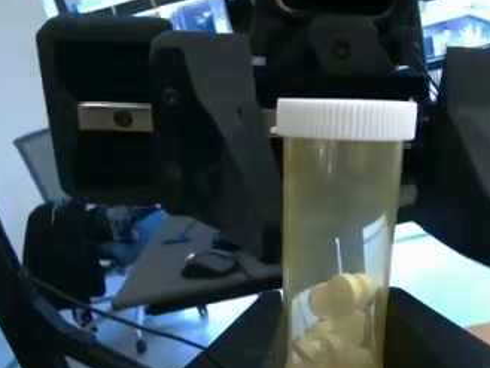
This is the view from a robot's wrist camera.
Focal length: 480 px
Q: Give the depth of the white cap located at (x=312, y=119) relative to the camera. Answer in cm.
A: 8.7 cm.
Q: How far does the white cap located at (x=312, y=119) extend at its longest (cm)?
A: 2.6 cm.
